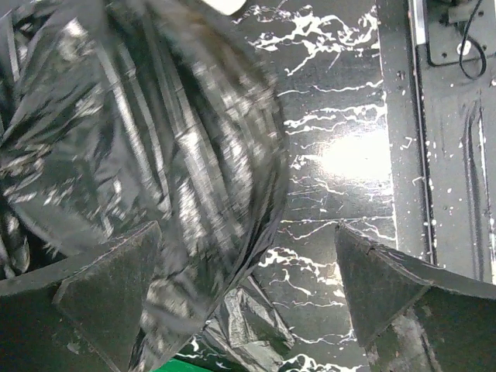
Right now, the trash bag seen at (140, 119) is 3.4 in from the gripper tips.
